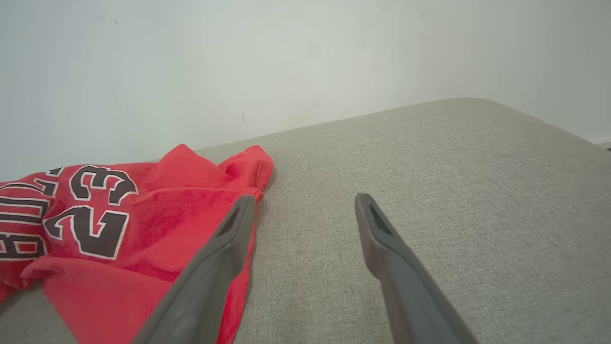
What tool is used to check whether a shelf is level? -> A spirit level
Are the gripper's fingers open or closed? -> Open, with nothing between them
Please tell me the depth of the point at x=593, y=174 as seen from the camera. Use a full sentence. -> The distance from the camera to the point at x=593, y=174 is 8.6 inches.
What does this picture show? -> A red garment with black and white lettering lies on a grey surface, with two dark gripper fingers in front.
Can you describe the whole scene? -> A wide grey, fabric-like surface stretches back to a plain pale wall. A loosely spread red piece of clothing with black numbers and letters edged in white lies on the left. Two dark gripper fingers reach up from the bottom of the view, and the right side of the surface is bare.
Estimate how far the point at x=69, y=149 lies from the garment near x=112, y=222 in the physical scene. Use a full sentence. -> The 3D distance between the garment near x=112, y=222 and the point at x=69, y=149 comes to 24.7 inches.
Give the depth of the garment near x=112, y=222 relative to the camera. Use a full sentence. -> Seen from the camera, the garment near x=112, y=222 lies at a depth of 9.1 inches.
